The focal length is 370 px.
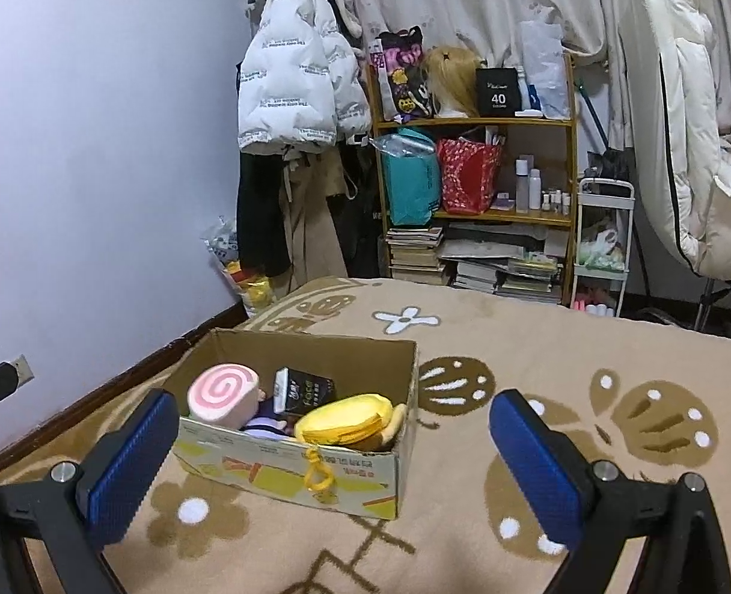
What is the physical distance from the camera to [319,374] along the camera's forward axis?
1.354 ft

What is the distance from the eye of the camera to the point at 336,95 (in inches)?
39.77

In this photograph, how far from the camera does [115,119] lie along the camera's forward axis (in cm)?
92.0

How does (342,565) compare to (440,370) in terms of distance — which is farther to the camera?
(440,370)

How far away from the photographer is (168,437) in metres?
0.09

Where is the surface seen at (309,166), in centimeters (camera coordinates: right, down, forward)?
(-19.0, -45.6, 123.5)

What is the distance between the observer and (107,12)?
743 millimetres

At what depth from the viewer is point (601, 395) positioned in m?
0.40

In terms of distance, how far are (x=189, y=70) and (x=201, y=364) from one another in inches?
50.28

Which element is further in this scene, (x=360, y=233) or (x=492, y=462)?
(x=360, y=233)

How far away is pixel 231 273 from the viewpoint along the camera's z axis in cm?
131.4

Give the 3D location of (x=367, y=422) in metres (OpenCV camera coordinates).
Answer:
(0.002, 0.099, 0.283)

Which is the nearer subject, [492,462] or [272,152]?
[492,462]

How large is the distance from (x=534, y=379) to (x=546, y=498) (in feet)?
1.39

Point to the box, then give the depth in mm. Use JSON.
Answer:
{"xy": [300, 472], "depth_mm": 284}

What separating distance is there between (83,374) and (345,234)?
1.10 meters

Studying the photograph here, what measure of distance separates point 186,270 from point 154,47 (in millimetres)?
880

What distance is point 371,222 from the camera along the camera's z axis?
141.9 centimetres
